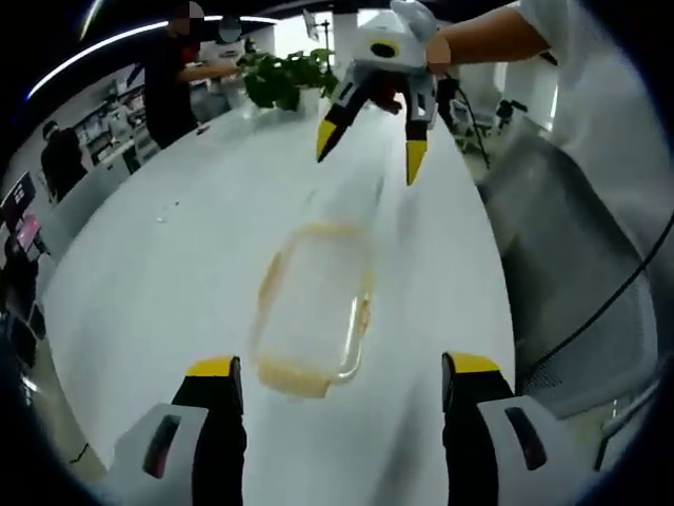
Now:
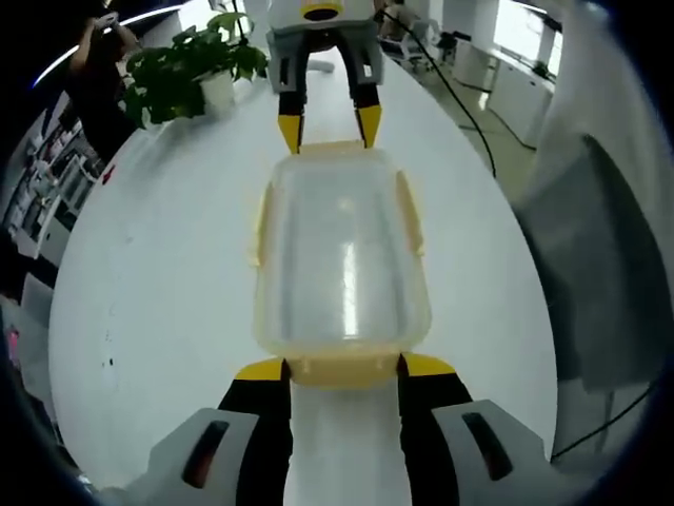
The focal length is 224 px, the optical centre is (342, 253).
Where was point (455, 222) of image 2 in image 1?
[428, 177]
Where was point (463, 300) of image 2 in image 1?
[420, 201]
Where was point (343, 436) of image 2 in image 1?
[325, 234]
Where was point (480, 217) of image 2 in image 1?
[447, 180]
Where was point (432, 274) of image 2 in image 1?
[404, 188]
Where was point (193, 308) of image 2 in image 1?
[267, 179]
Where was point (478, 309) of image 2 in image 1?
[430, 207]
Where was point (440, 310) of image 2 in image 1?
[404, 200]
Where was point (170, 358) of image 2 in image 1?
[236, 197]
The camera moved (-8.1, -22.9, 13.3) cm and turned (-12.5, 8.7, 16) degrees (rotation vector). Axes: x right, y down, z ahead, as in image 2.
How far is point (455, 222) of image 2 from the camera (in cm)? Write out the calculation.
In image 1: (428, 177)
Lens distortion: too large to triangulate
Depth ≈ 23.5 cm
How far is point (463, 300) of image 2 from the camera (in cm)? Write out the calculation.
In image 1: (420, 201)
Lens distortion: too large to triangulate
Depth ≈ 19.3 cm
